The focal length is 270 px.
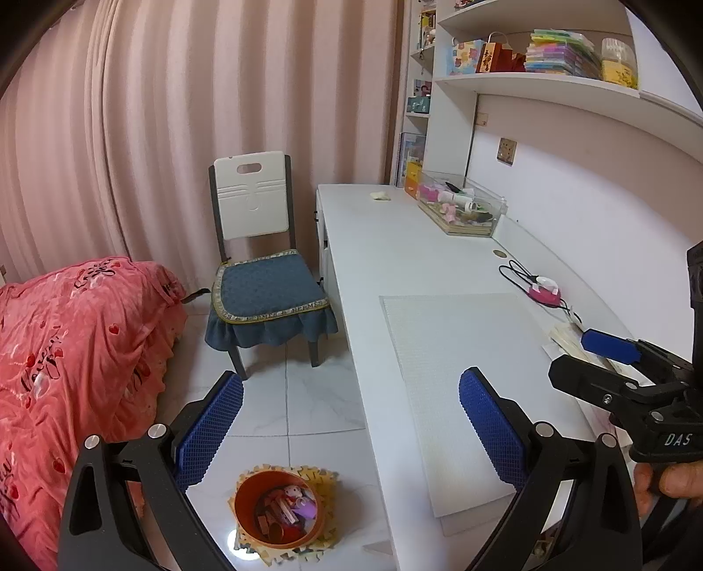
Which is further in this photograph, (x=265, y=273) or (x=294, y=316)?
(x=265, y=273)

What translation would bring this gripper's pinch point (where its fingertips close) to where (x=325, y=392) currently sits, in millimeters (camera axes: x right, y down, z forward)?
(-102, 365, 1012)

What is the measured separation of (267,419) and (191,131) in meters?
1.38

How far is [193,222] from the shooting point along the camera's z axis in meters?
1.26

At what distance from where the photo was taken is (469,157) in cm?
91.6

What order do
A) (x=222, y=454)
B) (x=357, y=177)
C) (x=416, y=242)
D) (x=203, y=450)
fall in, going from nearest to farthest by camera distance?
(x=203, y=450)
(x=416, y=242)
(x=222, y=454)
(x=357, y=177)

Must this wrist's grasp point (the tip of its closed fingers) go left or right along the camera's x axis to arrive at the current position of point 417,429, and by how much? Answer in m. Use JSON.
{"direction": "right", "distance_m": 0.091}

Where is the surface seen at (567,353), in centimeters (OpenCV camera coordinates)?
(45.2, 10.7, 41.5)

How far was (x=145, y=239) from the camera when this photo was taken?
1.21 meters

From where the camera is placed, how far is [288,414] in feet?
3.42

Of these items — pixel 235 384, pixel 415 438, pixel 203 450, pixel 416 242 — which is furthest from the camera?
pixel 416 242

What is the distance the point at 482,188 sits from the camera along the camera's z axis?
862mm

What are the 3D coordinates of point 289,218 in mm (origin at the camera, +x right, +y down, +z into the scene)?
(-270, -379, 1171)

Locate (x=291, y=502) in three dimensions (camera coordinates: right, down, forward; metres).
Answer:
(-0.180, 0.633, 0.668)

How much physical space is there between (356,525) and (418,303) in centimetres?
79.2

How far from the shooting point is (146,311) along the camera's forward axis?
883mm

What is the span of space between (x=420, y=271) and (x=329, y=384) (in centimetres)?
75.6

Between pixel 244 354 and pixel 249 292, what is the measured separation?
16.92 inches

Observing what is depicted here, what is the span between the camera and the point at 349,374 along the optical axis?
123.1cm

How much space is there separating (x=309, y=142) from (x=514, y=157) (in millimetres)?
917

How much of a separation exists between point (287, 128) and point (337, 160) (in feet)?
0.97

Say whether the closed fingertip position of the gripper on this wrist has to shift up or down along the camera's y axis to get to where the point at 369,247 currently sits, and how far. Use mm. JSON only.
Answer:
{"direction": "up", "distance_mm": 177}

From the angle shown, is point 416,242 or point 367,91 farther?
point 367,91

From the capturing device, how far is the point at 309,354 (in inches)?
51.58

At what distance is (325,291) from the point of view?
117.3cm

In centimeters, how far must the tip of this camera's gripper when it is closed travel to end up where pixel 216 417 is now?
6.7

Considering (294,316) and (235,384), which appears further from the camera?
(294,316)
